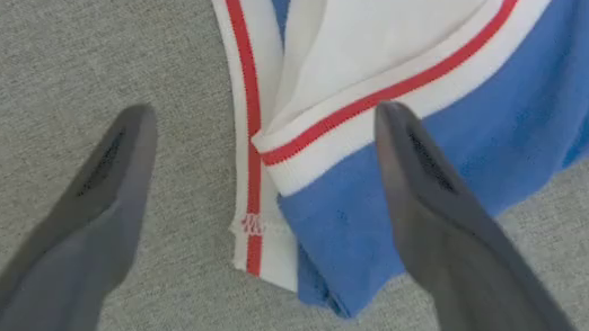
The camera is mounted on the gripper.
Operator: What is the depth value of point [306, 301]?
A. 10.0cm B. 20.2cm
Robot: B. 20.2cm
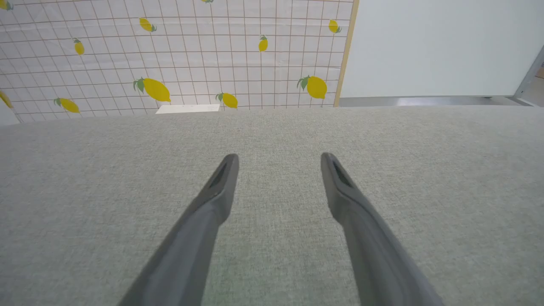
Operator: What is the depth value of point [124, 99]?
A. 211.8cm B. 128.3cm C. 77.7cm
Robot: C. 77.7cm
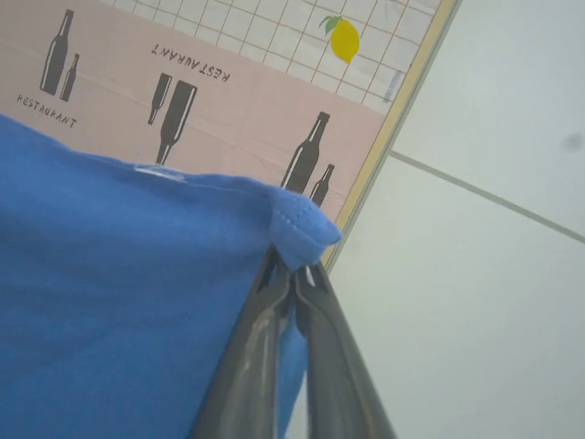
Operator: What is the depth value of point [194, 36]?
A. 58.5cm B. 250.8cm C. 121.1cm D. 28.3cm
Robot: A. 58.5cm
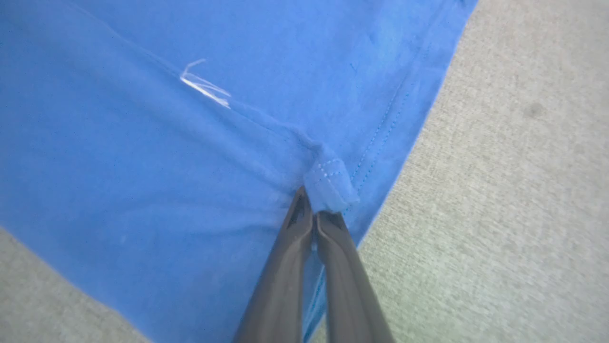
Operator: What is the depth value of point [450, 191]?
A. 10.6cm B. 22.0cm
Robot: A. 10.6cm
